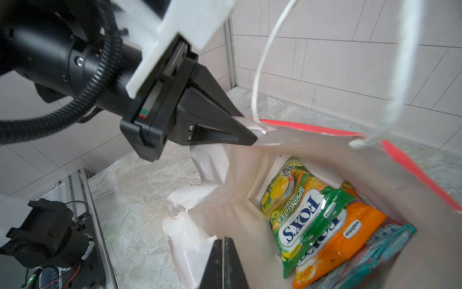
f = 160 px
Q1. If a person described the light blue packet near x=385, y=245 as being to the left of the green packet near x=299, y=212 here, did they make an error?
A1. yes

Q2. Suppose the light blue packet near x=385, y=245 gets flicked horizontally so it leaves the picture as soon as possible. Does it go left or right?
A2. right

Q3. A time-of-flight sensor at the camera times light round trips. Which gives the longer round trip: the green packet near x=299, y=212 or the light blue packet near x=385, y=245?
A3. the green packet

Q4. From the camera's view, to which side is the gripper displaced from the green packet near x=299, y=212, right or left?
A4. left

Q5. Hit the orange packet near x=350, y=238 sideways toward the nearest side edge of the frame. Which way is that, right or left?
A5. right

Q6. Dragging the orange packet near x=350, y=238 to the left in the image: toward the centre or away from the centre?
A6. toward the centre

